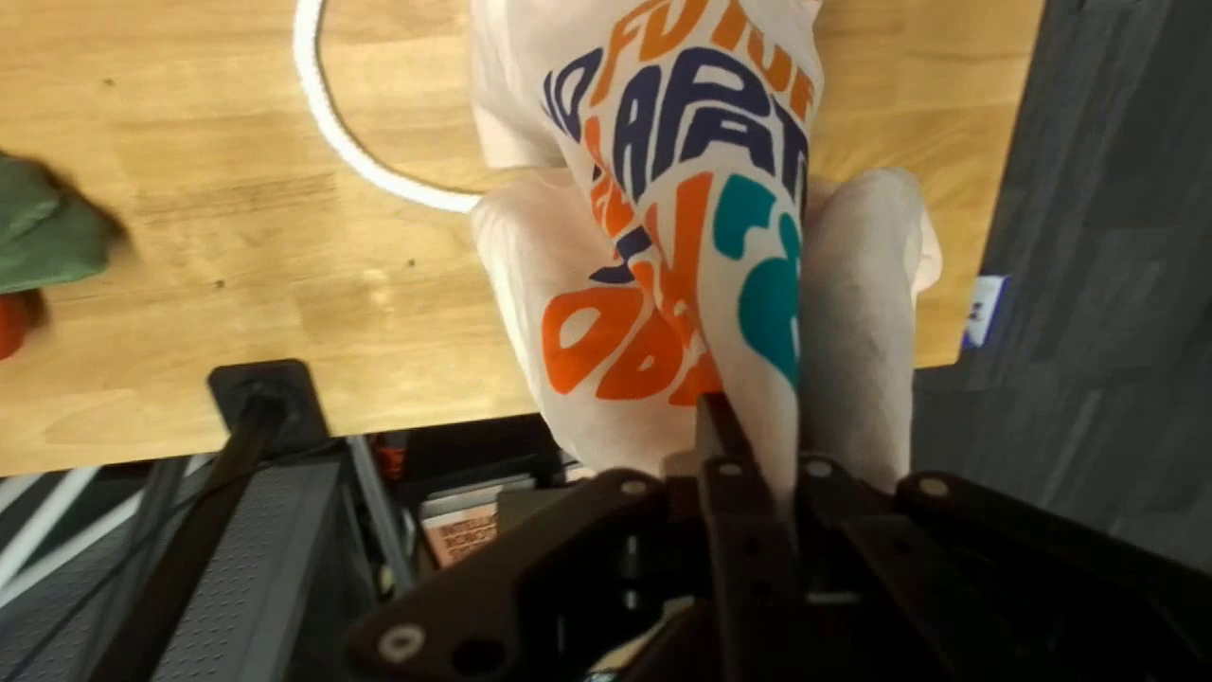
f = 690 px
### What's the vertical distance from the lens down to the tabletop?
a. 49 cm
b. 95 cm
a

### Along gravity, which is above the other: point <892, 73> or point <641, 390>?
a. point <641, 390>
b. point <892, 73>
a

